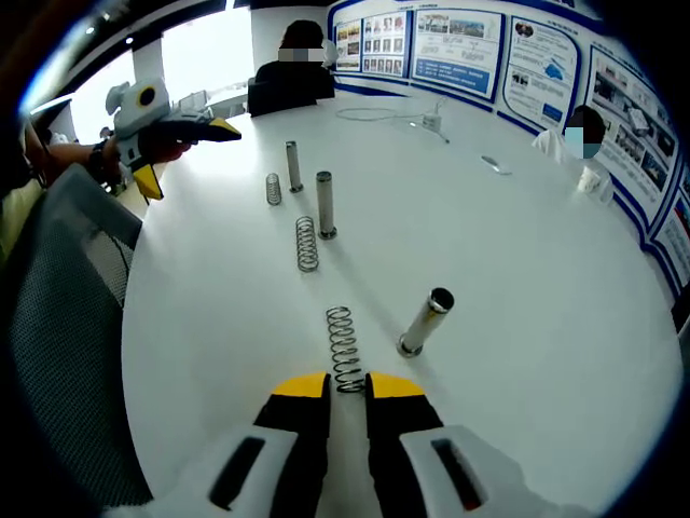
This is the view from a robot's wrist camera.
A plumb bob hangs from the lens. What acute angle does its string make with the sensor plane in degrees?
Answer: Roughly 49 deg
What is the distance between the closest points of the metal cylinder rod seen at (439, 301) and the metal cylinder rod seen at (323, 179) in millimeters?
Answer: Roughly 103 mm
